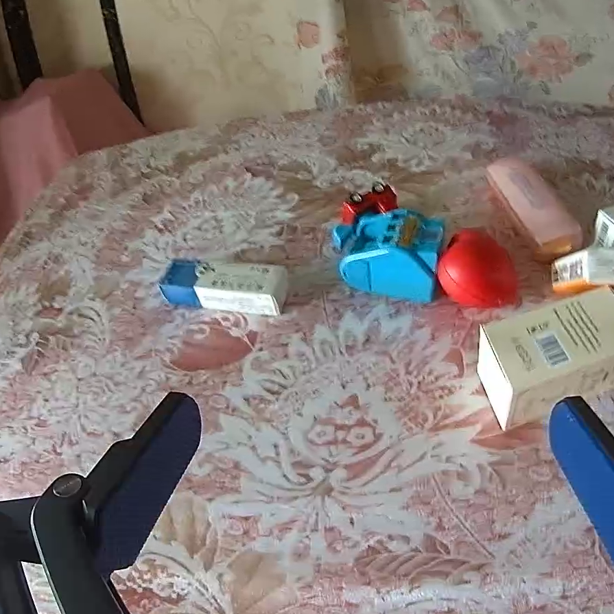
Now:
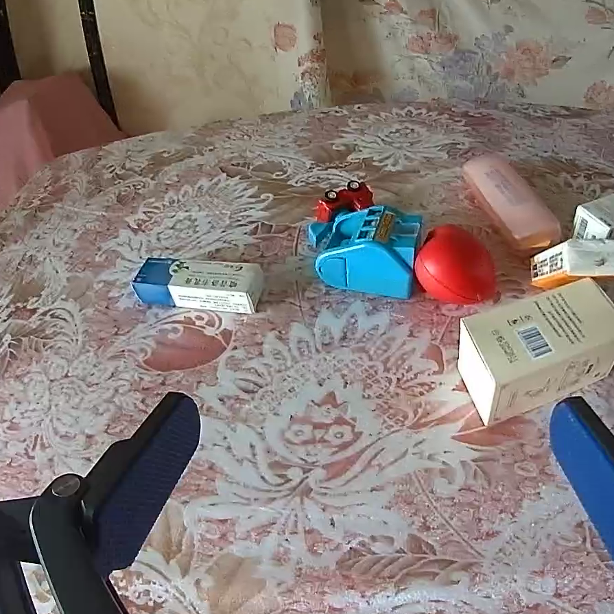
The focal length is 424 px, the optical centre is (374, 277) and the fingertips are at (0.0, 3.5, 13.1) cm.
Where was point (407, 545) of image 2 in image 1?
[423, 545]
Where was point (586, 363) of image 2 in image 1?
[602, 372]
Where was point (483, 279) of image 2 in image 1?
[504, 284]
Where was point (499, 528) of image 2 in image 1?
[511, 530]
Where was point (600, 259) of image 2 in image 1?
out of view
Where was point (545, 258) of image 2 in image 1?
[565, 265]
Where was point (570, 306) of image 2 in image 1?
[588, 314]
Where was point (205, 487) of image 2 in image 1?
[229, 485]
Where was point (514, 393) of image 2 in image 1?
[530, 400]
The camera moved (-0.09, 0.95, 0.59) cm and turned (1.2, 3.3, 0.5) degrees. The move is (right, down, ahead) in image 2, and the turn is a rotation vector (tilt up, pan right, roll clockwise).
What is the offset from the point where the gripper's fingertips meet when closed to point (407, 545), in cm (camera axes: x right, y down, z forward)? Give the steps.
In image 1: (423, 545)
Lens distortion: too large to triangulate
Depth ≈ 18.9 cm
Right of the camera ≈ 1.8 cm
Down from the camera ≈ 14.0 cm
Offset = (right, down, depth) - fingertips = (1.8, 14.0, 18.9) - (0.0, 3.5, 13.1) = (1.8, 10.5, 5.8) cm
Would the fingertips close on that exact spot? no
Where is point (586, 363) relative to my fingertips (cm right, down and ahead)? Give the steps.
In image 1: (602, 372)
Lens distortion: too large to triangulate
Depth ≈ 22.6 cm
Right of the camera ≈ 12.6 cm
Down from the camera ≈ 5.1 cm
Offset = (right, down, depth) - fingertips = (12.6, 5.1, 22.6) - (0.0, 3.5, 13.1) = (12.6, 1.6, 9.5) cm
Would the fingertips close on that exact spot? no
